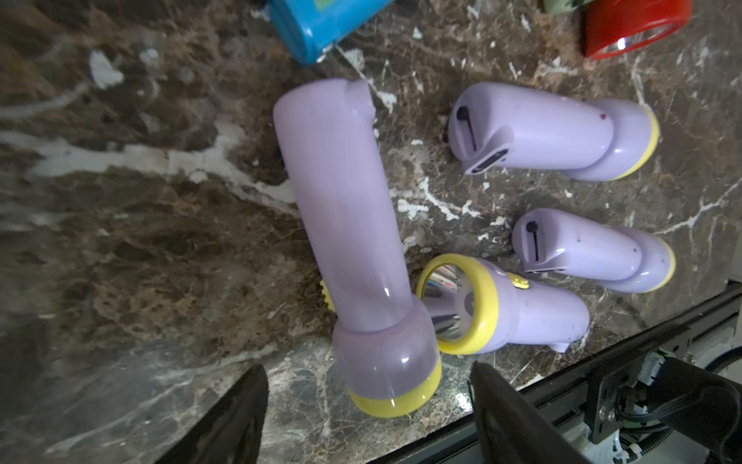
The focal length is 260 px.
**If the marble located at (160, 276) is going to bump into the red flashlight located at (624, 24) by moving sideways, it has to move which way in the picture, left or right?**
Right.

**Which appears later when sweeping across the photo from right to left, the red flashlight located at (624, 24) or the marble located at (160, 276)?**
The marble.

**If y increases upward from the bottom of the image, is the y of the red flashlight located at (624, 24) minus the y of the marble located at (160, 276) negative or positive?**
Positive.

**Using top-left origin pixel coordinates, which of the red flashlight located at (624, 24) or the marble located at (160, 276) has the maximum vertical coordinate?**
The marble.

